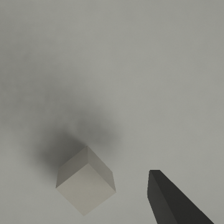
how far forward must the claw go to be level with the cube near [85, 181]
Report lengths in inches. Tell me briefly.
0.2 inches in the pointing direction.

